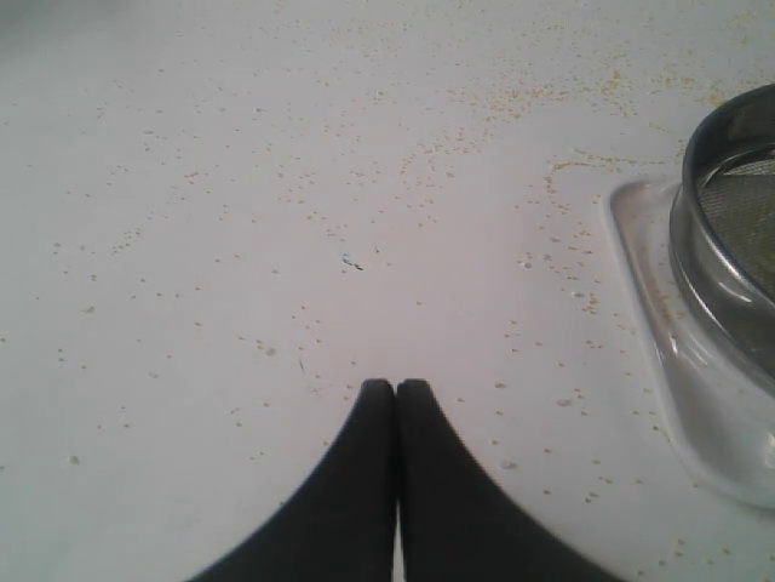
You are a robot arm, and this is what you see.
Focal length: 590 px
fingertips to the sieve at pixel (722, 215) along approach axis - 21.6 cm
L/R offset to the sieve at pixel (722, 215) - right 18.2 cm
